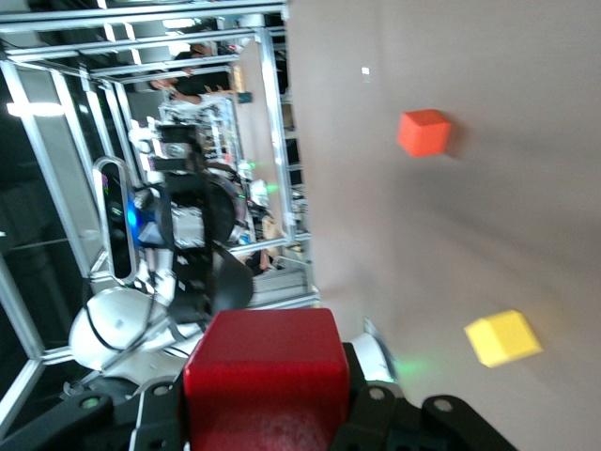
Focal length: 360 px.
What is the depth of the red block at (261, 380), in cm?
11.2
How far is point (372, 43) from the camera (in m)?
0.686
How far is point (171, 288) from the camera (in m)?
0.318
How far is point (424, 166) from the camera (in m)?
0.594
